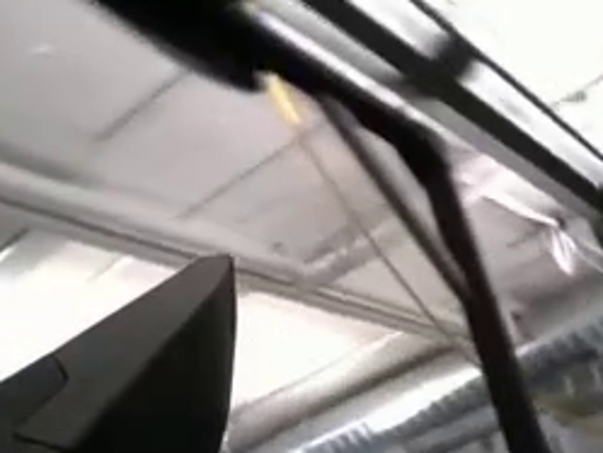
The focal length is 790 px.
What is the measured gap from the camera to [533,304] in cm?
550.8

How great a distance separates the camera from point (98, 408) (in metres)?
0.068

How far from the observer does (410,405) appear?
529.3 cm

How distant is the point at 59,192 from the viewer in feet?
10.324

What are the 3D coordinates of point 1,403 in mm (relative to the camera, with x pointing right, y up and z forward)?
(-25, -14, 68)

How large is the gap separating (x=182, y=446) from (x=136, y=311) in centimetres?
1.5

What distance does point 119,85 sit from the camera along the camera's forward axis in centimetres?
266.3

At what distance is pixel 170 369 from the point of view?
0.081 meters

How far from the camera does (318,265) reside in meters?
4.234

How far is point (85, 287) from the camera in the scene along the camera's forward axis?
13.423 ft

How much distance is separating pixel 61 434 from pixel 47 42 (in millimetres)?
2568

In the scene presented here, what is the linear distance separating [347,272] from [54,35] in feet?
7.680

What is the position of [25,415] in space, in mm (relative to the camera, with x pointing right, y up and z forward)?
(-22, -15, 66)

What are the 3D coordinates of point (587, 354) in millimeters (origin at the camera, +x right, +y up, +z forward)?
(1971, -878, 5409)

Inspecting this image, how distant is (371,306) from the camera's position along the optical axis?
4.583m
